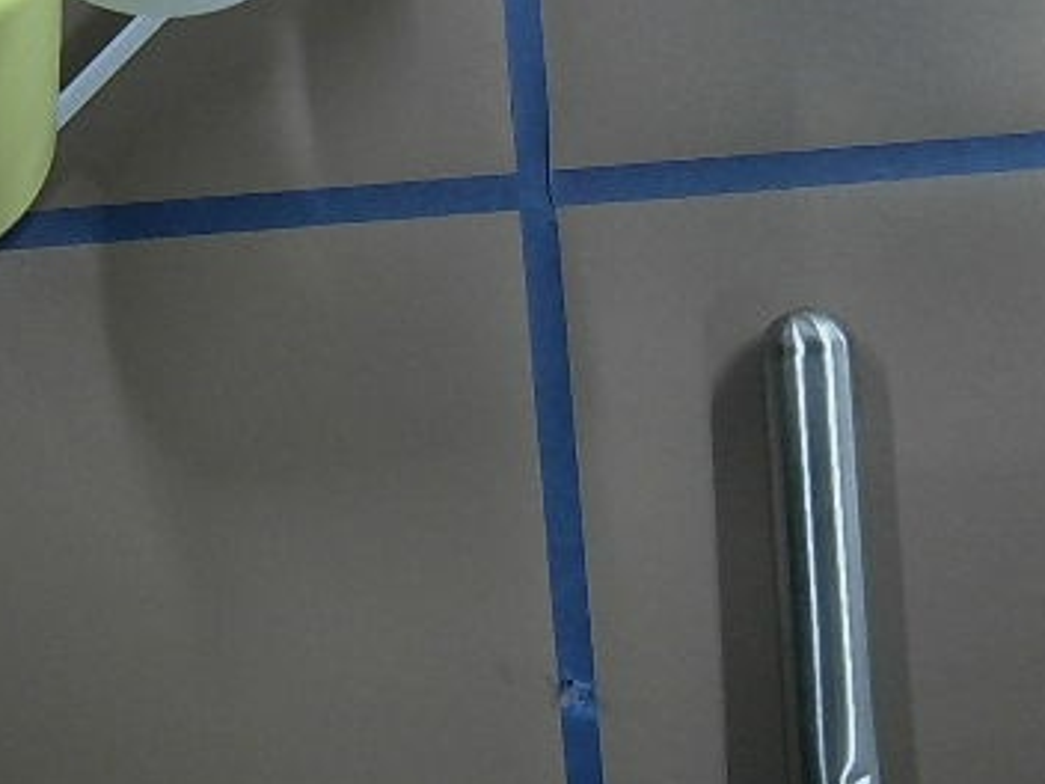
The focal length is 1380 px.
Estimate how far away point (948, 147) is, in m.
0.368
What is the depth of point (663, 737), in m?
0.365
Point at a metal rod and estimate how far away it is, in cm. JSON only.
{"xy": [808, 360], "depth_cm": 35.1}
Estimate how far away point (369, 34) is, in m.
0.365
